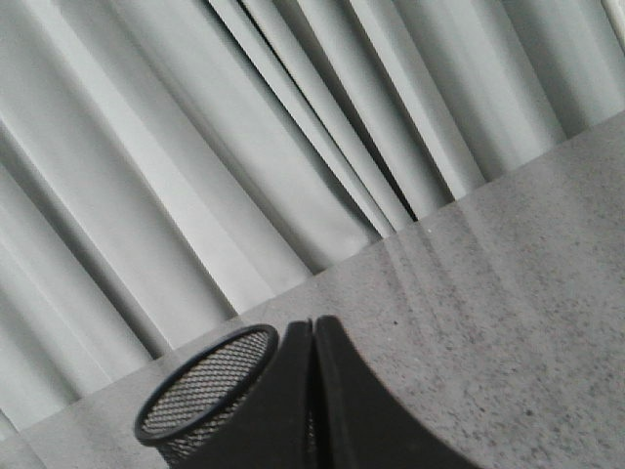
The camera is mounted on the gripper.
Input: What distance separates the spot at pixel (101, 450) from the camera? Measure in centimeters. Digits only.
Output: 51.6
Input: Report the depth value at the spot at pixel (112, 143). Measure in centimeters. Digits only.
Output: 69.8
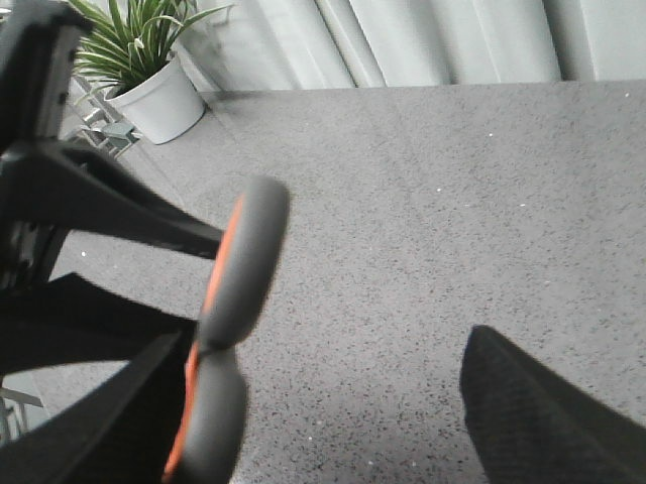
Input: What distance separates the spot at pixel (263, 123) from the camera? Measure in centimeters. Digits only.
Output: 91.0
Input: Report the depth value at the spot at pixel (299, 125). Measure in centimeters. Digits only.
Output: 82.6
